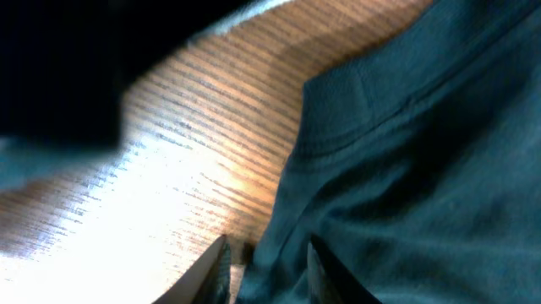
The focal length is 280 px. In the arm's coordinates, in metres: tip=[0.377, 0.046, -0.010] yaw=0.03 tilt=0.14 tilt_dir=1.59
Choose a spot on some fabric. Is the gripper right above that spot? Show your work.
Fabric: pixel (410, 182)
Where the gripper would land: (268, 245)
Gap right in the image ≈ 0.049 m
Gap up in the image ≈ 0.024 m
Image right, in the arm's axes = (cos(yaw), sin(yaw)) = (cos(0.03), sin(0.03)) = (1.000, 0.030)
Image up, in the arm's axes = (-sin(yaw), cos(yaw)) = (-0.030, 1.000)
Move = gap right × image right + gap up × image up = 0.049 × (1.000, 0.030) + 0.024 × (-0.030, 1.000) = (0.048, 0.025) m
New position = tip + move = (0.377, 0.046) + (0.048, 0.025) = (0.425, 0.071) m
Length of the move = √(0.048² + 0.025²) = 0.054 m
Lined up (within 0.02 m)? 0.054 ≥ 0.02, so no
